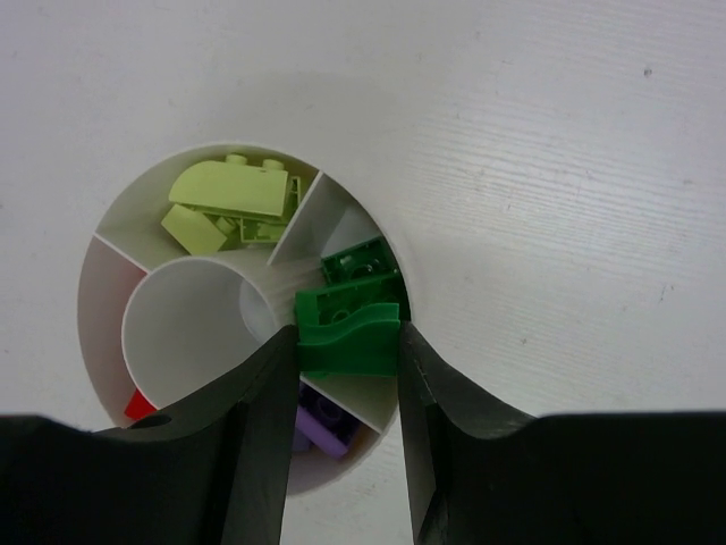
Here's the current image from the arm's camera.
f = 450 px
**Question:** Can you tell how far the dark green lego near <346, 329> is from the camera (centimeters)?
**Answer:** about 14.5 centimeters

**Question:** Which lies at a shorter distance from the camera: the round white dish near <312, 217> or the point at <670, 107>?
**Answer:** the round white dish near <312, 217>

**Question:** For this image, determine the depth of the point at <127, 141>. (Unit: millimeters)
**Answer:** about 284 millimeters

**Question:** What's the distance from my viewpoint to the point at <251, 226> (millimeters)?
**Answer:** about 198 millimeters

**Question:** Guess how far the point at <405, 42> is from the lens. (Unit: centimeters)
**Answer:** about 24.8 centimeters

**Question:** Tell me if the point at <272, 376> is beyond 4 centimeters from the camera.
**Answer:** yes

